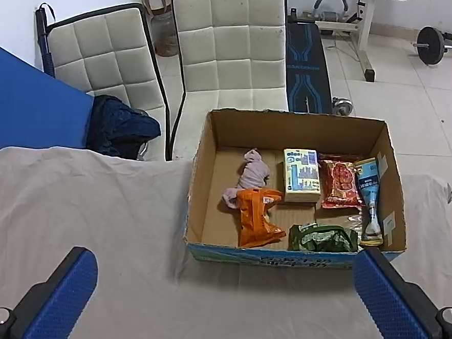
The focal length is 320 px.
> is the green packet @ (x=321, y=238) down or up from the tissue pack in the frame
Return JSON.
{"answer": "down"}
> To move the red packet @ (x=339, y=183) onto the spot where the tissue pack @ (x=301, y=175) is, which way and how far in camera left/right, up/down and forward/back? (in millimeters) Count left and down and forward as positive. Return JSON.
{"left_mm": 71, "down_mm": -14, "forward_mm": 2}
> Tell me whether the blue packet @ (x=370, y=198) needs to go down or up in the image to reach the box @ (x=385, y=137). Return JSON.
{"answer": "up"}
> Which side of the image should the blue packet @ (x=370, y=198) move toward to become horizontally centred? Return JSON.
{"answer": "left"}
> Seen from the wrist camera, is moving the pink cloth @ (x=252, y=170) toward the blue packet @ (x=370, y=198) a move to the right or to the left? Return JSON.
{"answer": "right"}
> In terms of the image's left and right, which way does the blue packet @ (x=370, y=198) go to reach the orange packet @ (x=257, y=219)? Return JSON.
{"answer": "left"}
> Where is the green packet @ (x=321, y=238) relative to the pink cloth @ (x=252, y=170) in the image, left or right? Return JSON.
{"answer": "right"}
